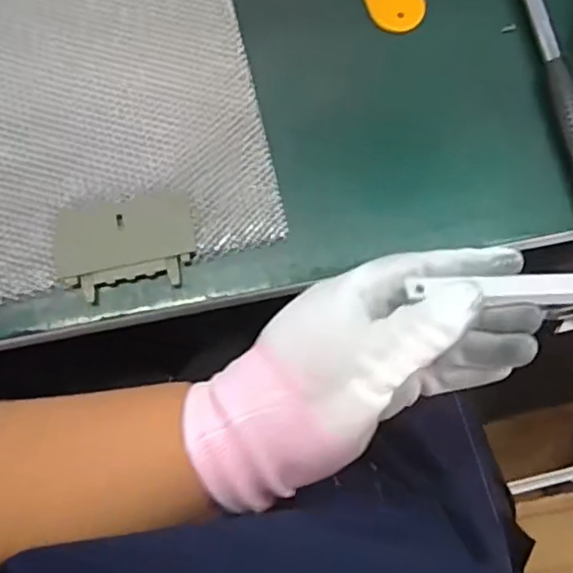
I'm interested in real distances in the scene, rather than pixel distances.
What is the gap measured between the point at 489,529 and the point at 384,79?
1.033 ft

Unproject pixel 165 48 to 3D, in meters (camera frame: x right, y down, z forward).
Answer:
(-0.082, -0.161, 0.428)

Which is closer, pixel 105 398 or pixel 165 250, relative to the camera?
pixel 105 398

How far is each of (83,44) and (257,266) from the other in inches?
7.66

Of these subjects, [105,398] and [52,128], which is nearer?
[105,398]

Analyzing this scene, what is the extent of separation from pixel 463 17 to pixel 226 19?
0.163m

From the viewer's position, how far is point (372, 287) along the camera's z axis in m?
0.263

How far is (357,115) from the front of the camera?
420 mm

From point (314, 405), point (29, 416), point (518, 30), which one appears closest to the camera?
point (314, 405)

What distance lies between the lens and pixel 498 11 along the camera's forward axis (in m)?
0.434

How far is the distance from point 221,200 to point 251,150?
0.129ft

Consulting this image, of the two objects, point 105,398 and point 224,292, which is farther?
point 224,292

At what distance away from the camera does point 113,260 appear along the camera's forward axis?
38.3 centimetres

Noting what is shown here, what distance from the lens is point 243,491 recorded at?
24.6 centimetres

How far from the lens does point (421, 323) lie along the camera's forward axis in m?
0.241

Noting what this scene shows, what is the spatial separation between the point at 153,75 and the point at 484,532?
1.244 feet

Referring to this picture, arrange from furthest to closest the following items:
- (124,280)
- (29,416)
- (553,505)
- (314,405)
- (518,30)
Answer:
(553,505) > (518,30) > (124,280) > (29,416) > (314,405)

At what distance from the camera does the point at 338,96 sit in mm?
421

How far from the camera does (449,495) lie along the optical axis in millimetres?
409

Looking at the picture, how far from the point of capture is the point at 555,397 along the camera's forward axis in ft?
2.892

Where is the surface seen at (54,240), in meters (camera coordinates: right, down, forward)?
(-0.147, -0.028, 0.393)

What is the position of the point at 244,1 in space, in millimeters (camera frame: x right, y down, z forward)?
(-29, -193, 429)

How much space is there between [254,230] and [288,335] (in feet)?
0.491
